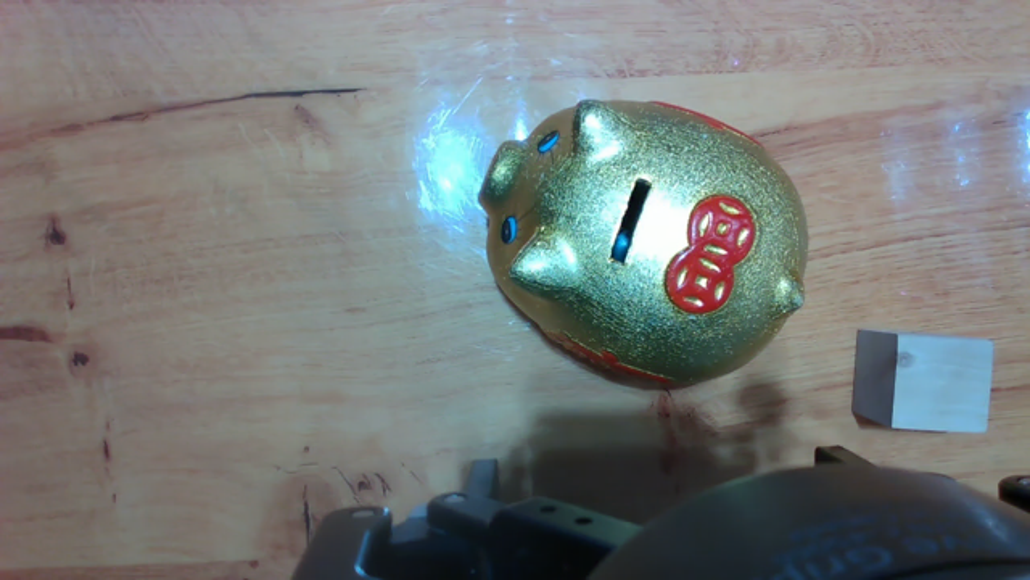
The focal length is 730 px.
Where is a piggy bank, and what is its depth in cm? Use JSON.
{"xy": [641, 202], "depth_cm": 30.6}
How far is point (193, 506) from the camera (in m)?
0.431
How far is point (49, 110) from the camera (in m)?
0.425
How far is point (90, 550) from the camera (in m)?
0.432
